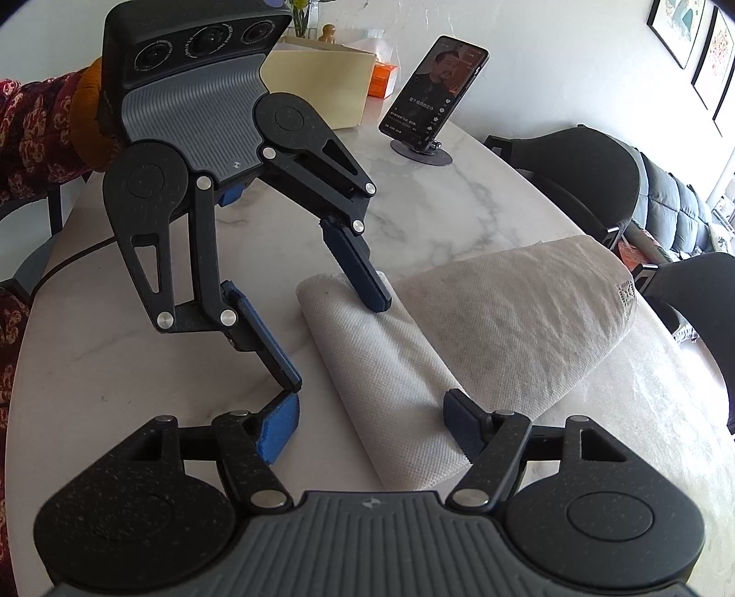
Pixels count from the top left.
> By what amount is the pale yellow box near column 322, row 83 deeper than the bag near column 391, row 368? Use a full sentence.
How much farther the pale yellow box near column 322, row 83 is than the bag near column 391, row 368 from the camera: 17 cm.
> How much is the distance from the spot at pixel column 473, row 330 to the bag near column 391, row 368? Use a full sentence.
The actual distance between the spot at pixel column 473, row 330 and the bag near column 391, row 368 is close to 6 cm.
> What distance is the spot at pixel column 152, row 367 from the camera at? Use a full sentence.
The range from the camera to the spot at pixel column 152, row 367 is 16 cm.
